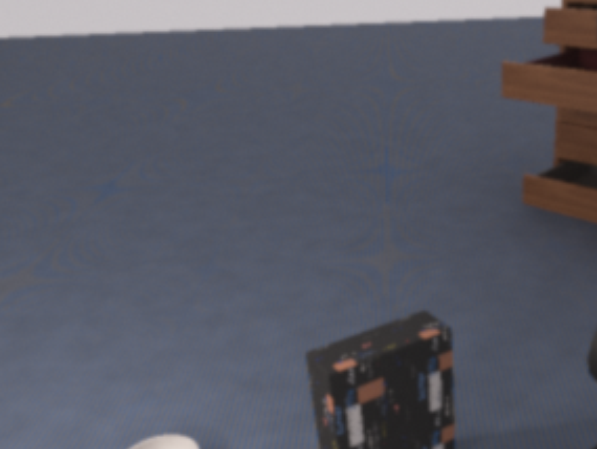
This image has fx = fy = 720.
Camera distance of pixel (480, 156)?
211.3 centimeters
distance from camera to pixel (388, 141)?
233.8 centimeters
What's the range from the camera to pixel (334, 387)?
76.7 centimeters
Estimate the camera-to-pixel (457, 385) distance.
105.9 centimeters
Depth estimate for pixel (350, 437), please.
79.9 centimeters
